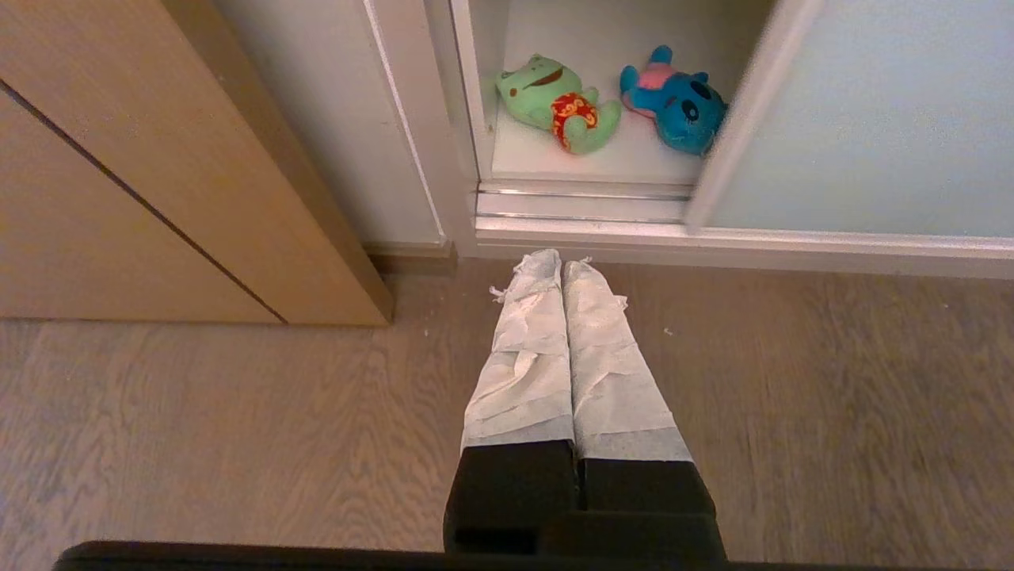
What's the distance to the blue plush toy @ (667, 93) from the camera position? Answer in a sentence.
From the viewpoint of this photo, the blue plush toy @ (667, 93) is 73.6 cm away.

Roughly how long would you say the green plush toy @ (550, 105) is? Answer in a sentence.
Lengthwise, the green plush toy @ (550, 105) comes in at around 18.0 cm.

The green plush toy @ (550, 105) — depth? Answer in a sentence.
The green plush toy @ (550, 105) lies at roughly 75.4 cm from the camera.

